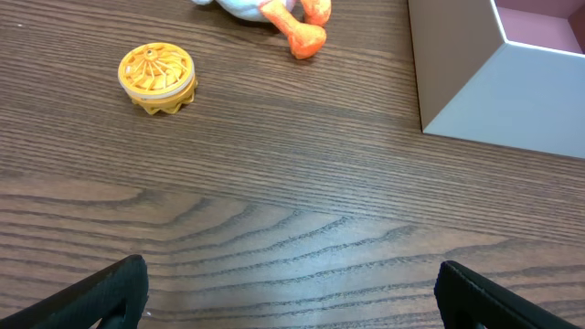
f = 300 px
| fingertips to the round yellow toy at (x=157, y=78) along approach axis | 13.6 cm |
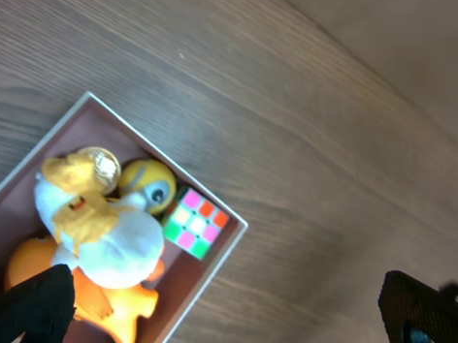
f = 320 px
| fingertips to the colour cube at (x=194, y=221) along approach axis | 20.0 cm |
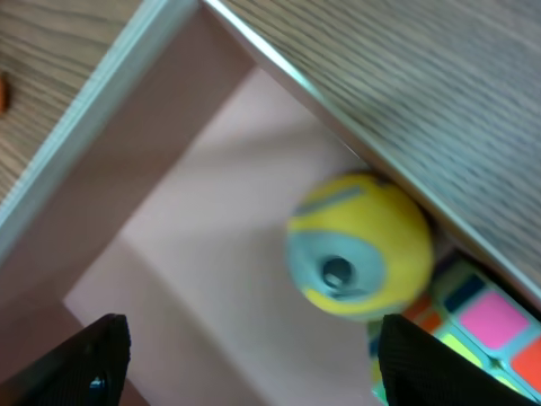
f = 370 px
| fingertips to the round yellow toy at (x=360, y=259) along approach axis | 3.4 cm |
